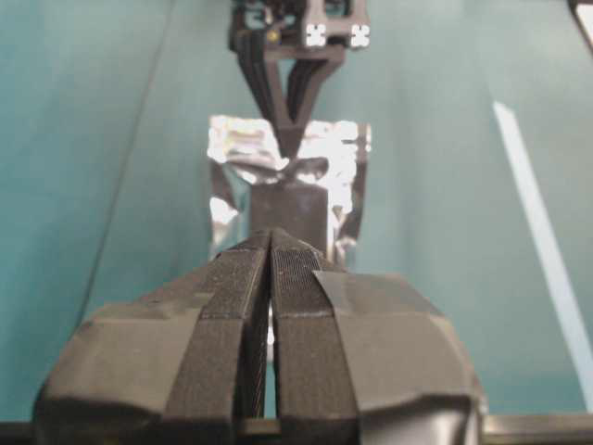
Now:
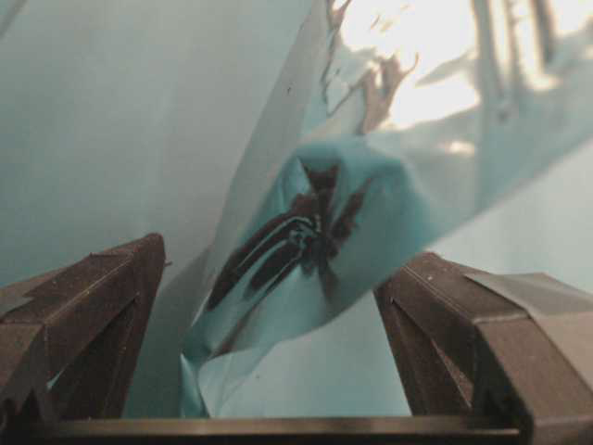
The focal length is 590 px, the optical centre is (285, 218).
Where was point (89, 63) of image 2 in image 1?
[180, 161]
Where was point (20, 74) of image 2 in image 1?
[151, 173]
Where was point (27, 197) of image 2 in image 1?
[170, 223]
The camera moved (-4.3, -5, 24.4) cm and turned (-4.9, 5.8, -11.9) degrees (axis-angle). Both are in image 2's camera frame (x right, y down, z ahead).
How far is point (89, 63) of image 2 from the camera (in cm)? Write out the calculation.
Match in image 1: (180, 161)
Lens distortion: small
Corrected for the turn = (180, 161) rotated by (4.9, -5.8, 11.9) degrees = (136, 80)
Shift in x = 136 - 89 = 47 px
Pixels from centre = 136 - 285 = -149 px
Depth = (focal length × move right - pixels from centre × move ahead) / shift = (590 × (-4.3) - (-149) × 24.4) / 47 = (-2537 - (-3635.6)) / 47 = 1098.6 / 47 = 23.4 cm
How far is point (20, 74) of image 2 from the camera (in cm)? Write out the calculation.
Match in image 1: (151, 173)
Lens distortion: small
Corrected for the turn = (151, 173) rotated by (4.9, -5.8, 11.9) degrees = (103, 86)
Shift in x = 103 - 20 = 83 px
Pixels from centre = 103 - 285 = -182 px
Depth = (focal length × move right - pixels from centre × move ahead) / shift = (590 × (-4.3) - (-182) × 24.4) / 83 = (-2537 - (-4440.8)) / 83 = 1903.8 / 83 = 22.9 cm
